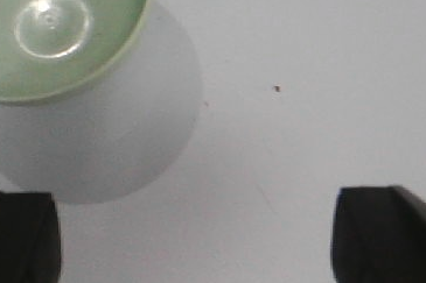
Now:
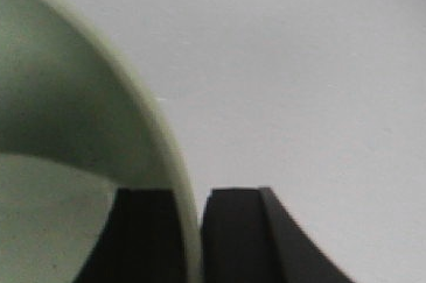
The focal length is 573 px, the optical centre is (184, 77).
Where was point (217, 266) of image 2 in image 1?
on the gripper
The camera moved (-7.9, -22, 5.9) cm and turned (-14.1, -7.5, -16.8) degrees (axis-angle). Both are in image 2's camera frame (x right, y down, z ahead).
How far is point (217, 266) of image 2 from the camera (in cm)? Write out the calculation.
In image 1: it moves with the camera, so can't triangulate
Estimated depth ~ 9.2 cm
